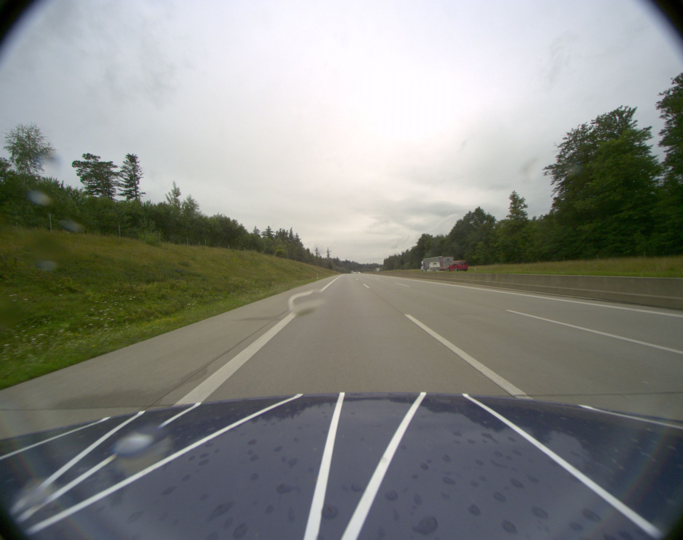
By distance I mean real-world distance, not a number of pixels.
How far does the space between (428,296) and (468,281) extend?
10607mm

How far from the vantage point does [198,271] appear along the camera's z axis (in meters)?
21.2

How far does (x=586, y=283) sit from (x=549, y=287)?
2.05m

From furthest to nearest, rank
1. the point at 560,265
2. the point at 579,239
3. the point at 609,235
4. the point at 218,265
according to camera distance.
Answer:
the point at 579,239 > the point at 609,235 > the point at 560,265 > the point at 218,265

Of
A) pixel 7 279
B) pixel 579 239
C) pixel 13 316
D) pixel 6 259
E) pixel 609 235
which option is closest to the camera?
pixel 13 316

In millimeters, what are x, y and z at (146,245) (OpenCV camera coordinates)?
(-18578, -2546, 22655)

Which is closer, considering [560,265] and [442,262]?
[560,265]

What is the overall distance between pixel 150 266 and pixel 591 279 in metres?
25.7

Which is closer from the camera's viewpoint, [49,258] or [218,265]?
[49,258]

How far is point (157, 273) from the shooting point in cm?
1623

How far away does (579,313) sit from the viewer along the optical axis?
7964 millimetres

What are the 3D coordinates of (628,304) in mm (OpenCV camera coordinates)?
(10735, 1197, 8998)

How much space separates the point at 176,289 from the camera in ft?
47.4

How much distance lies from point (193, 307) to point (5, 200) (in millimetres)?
21935

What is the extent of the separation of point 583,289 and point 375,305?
9436 mm

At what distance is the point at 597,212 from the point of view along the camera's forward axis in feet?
157

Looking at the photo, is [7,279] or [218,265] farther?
[218,265]

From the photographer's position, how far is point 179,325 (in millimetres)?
7917

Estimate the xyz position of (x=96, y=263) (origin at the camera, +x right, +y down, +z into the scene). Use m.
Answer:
(-13.85, -0.50, 13.46)

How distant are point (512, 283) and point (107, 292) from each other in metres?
22.3

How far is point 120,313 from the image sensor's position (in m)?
9.40

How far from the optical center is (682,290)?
757cm

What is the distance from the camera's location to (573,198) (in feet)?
166
